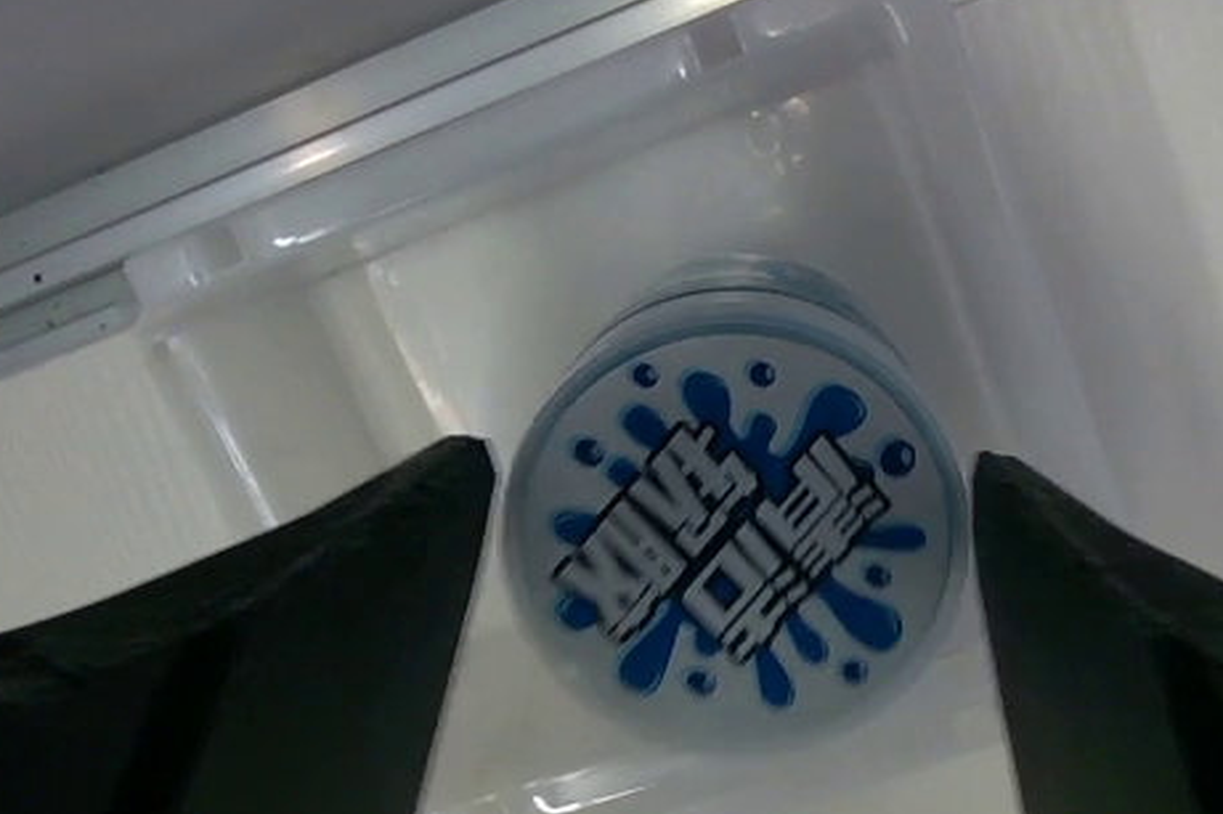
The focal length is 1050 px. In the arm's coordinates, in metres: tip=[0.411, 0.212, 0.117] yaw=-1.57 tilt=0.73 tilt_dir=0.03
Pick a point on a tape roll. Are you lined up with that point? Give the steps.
Tape roll: at (728, 544)
Spot straight below the gripper: (725, 465)
Error right in the image ~ 0.000 m
Error up in the image ~ -0.012 m
Image right, in the arm's axes = (cos(yaw), sin(yaw)) = (cos(-1.57), sin(-1.57)) = (0.001, -1.000)
Image up, in the arm's axes = (-sin(yaw), cos(yaw)) = (1.000, 0.001)
Move = error right * image right + error up * image up = 0.000 * (0.001, -1.000) + (-0.012) * (1.000, 0.001) = (-0.012, 0.000) m
New position = tip + move = (0.411, 0.212) + (-0.012, 0.000) = (0.399, 0.212) m
Distance to move = sqrt((-0.012)**2 + 0.000**2) = 0.012 m
Lined up (within 0.02 m)? 0.012 < 0.02, so yes
